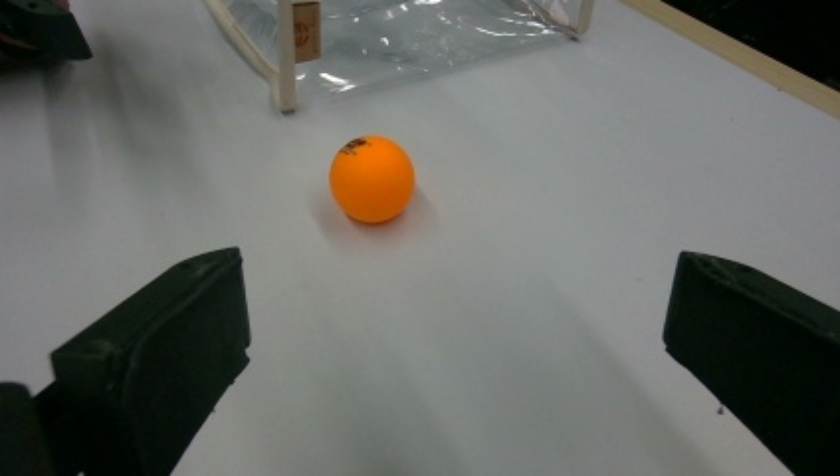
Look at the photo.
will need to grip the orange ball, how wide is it 1.5 inches
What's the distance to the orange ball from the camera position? 7.3 inches
